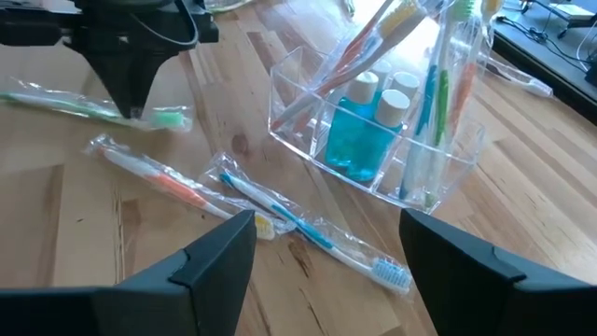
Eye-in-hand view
### nearer the camera? pixel (563, 217) or pixel (96, 21)
pixel (96, 21)

### Estimate how far from the lens pixel (178, 163) is.
around 28.0 cm

### Guess how far pixel (223, 211) is from the lens.
around 25.3 cm

### Pixel (573, 260) is how far from the camera?
around 26.8 cm

### In this image, is pixel (520, 28) over 140 cm away from the camera?
yes

### Estimate the real-world distance between pixel (223, 211) and pixel (563, 217).
around 33.2 cm

### How far away from the viewer does pixel (152, 299) sit?
around 4.5 cm

